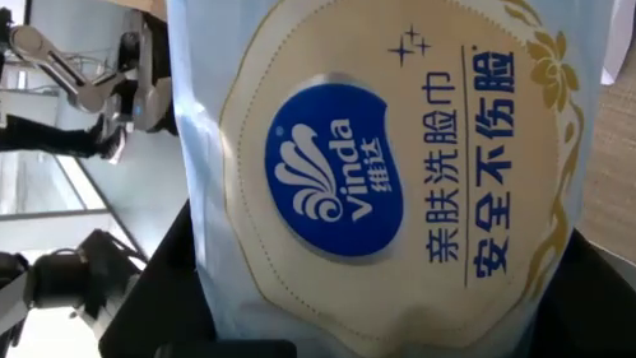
Find the pack. Give the pixel, then the depth in inches. Don't guess: give "n/a" if it isn't shown.
Answer:
383,152, 2.6 inches
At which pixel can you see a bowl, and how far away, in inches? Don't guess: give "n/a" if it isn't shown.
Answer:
n/a
How far is pixel 165,166 from where the picture was taken? Report lengths in inches. Leave out the unit.
Answer:
86.6
